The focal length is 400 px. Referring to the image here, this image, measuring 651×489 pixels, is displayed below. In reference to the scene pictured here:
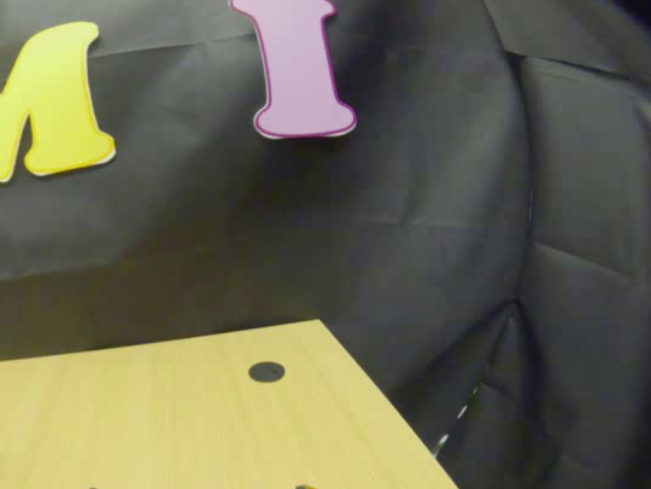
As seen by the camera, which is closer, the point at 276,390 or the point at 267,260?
the point at 276,390

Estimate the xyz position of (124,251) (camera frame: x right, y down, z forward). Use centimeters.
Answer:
(-31.7, 0.4, 55.9)

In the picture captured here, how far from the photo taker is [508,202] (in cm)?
70.8

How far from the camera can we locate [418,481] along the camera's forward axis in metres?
0.375

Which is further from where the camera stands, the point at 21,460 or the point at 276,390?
the point at 276,390

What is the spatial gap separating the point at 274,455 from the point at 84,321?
1.402 ft

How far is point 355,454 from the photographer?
421mm

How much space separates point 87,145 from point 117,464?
521 mm

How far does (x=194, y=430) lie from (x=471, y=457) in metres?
0.817

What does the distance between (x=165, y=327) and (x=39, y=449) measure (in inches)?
13.28

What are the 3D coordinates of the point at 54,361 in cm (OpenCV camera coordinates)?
(-50.1, 23.7, 56.0)

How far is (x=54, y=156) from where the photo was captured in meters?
0.474

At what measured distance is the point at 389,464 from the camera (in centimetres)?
40.6

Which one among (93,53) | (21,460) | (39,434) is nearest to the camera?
(21,460)

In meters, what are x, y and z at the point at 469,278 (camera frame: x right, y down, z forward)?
(0.298, 0.060, 0.751)

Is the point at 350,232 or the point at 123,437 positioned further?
the point at 350,232

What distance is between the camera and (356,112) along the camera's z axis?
2.042 ft

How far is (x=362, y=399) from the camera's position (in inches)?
21.75

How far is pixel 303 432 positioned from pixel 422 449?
0.549ft

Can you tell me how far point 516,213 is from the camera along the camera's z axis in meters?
0.713

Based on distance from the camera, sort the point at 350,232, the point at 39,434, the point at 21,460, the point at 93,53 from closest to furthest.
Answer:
the point at 21,460 → the point at 39,434 → the point at 93,53 → the point at 350,232

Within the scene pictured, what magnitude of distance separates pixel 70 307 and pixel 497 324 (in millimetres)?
874

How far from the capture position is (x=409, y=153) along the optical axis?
2.197ft
